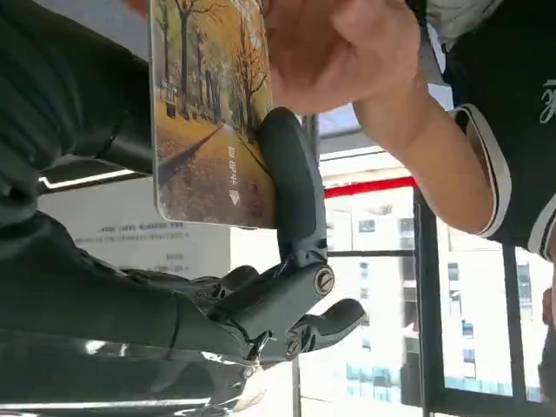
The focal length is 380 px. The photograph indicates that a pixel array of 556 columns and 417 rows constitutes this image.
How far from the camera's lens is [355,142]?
3.894m

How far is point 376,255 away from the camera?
154.38 inches

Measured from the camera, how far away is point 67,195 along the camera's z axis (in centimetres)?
499.2

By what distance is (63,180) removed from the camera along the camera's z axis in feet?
16.531

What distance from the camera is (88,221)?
15.332 ft

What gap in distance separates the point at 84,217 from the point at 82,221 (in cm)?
6.4

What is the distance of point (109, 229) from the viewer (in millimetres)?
4413

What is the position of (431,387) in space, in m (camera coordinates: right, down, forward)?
(1.336, 1.563, 3.165)

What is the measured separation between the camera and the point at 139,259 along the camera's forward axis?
159.91 inches

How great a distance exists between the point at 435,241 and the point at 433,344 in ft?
2.965

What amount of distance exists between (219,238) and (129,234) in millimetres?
1298

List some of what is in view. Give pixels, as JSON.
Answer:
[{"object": "card", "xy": [209, 122]}]

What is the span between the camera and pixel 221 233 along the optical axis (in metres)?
3.483

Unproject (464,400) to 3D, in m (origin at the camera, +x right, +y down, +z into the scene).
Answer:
(1.571, 1.623, 3.041)
